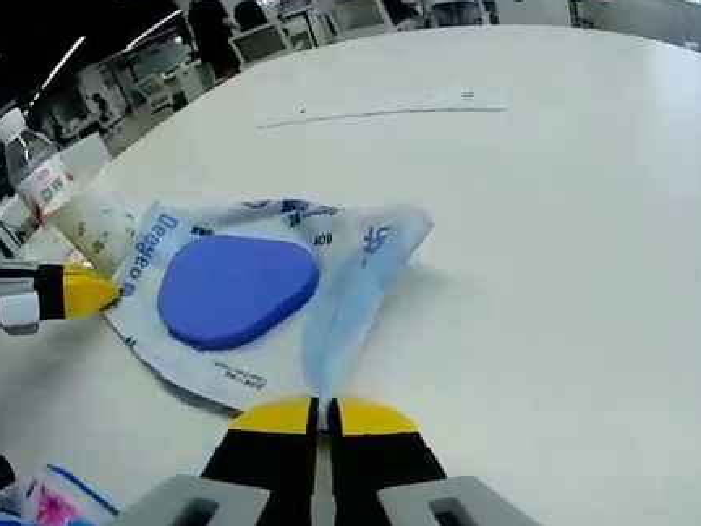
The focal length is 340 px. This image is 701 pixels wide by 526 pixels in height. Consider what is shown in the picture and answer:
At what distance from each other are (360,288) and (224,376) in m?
0.07

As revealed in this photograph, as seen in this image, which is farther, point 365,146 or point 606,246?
point 365,146

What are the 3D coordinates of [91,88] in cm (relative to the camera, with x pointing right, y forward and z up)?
(-423.7, 387.4, 289.1)

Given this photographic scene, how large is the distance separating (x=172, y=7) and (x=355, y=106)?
6.07 metres

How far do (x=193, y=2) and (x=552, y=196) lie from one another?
3.76m

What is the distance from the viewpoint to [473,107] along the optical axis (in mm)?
285

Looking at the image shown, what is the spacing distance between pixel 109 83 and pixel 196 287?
6.20 metres

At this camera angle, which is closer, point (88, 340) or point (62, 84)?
point (88, 340)

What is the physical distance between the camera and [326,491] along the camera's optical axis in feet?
0.33

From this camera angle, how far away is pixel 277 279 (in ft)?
0.55

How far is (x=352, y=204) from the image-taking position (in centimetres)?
21.9

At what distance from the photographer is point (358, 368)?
13.6 cm

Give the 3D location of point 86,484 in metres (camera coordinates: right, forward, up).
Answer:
(-0.130, 0.106, -0.117)

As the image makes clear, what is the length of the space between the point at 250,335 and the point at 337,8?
2.74 m

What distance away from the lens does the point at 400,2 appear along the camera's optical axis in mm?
2070

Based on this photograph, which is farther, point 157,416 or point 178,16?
point 178,16

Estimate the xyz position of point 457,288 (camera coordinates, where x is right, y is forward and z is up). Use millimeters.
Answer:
(49, 151, -12)

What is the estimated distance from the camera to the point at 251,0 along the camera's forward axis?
6.556 feet

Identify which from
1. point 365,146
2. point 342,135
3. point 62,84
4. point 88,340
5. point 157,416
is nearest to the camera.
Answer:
point 157,416

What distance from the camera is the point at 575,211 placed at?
0.16 metres

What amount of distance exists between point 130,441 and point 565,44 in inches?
29.31

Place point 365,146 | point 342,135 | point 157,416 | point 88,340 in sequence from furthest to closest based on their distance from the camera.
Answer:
1. point 342,135
2. point 365,146
3. point 88,340
4. point 157,416

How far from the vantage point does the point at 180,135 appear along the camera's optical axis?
518mm
